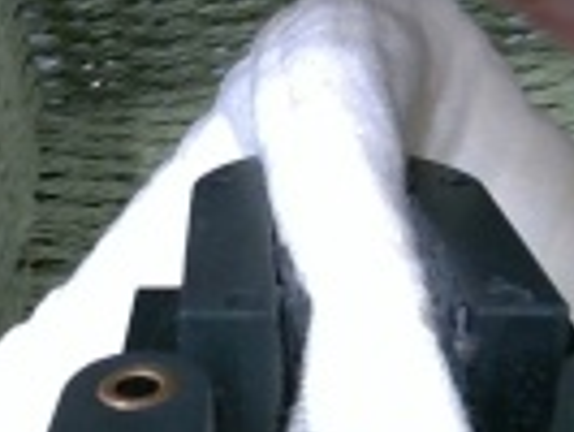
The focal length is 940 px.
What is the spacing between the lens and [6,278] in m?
0.27

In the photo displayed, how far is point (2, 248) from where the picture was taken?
0.869 feet

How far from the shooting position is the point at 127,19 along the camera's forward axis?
0.32 meters

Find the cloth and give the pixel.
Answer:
[351,105]

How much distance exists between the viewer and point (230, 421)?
74 millimetres

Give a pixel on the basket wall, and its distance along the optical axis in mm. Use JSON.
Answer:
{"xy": [71, 19], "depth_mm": 319}

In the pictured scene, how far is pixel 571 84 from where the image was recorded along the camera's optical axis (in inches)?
13.81

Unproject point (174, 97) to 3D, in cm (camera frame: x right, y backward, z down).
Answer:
(-4.2, -34.9, -4.5)

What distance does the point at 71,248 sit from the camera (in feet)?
1.02

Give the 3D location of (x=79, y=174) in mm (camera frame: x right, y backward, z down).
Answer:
(-73, -329, -15)

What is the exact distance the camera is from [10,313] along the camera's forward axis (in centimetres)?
27.3

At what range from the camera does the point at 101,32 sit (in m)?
0.32

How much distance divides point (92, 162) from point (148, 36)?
0.160 feet
